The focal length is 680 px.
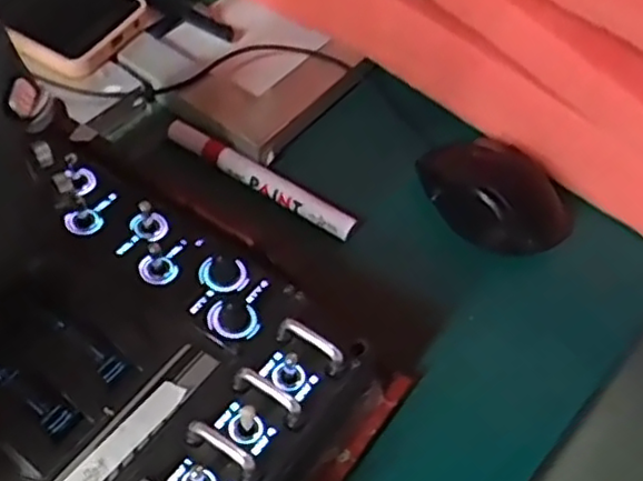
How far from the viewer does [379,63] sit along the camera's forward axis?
1.684ft

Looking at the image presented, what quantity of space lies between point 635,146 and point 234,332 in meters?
0.264

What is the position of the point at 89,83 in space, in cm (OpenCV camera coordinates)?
(-15.8, -10.2, 47.6)

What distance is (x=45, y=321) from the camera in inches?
11.61

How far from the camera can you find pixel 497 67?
450 millimetres

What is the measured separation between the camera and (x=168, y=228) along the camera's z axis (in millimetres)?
348

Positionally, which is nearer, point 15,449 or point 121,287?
point 15,449

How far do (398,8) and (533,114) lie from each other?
10.8 cm

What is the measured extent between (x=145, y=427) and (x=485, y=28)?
305mm

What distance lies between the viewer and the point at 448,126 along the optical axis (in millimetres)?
502

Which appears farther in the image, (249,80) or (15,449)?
(249,80)

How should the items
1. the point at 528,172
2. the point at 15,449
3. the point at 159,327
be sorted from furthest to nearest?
the point at 528,172, the point at 159,327, the point at 15,449

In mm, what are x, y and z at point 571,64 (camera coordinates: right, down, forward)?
(136, -93, 414)

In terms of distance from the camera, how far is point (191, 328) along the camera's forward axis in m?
0.311

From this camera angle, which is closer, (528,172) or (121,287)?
(121,287)

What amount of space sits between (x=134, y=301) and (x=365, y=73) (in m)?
0.271

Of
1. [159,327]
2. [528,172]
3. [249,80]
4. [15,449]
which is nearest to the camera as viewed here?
[15,449]

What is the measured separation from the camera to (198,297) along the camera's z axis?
0.322 m

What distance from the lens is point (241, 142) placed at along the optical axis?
0.464m

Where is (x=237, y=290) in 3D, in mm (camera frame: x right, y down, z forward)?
(-41, 25, 325)

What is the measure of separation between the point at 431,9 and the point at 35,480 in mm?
354

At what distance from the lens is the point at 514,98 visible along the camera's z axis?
459 mm

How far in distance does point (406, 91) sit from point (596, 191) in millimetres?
146
